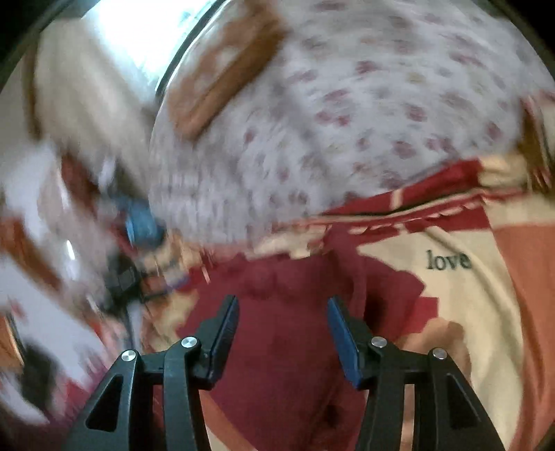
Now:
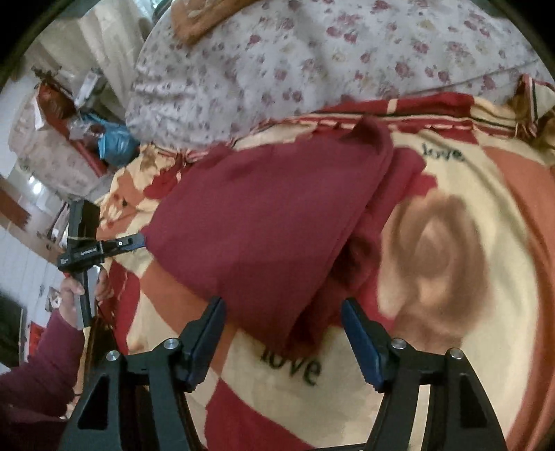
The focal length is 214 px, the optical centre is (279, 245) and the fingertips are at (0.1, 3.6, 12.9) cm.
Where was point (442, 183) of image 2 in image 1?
[443, 308]
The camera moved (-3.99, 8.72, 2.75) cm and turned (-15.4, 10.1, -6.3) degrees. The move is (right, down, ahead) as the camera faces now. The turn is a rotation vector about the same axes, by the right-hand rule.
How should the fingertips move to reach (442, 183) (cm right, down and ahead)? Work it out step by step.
Same point in image 1: (443, 308)
Lens distortion: too large to triangulate
Depth: about 15.5 cm
Right of the camera: about 15.6 cm
Down from the camera: about -6.0 cm
Offset = (right, down, depth) - fingertips = (15.6, -6.0, 15.5) - (0.1, 3.6, 12.9) = (15.5, -9.6, 2.6) cm
Between the fingers? no
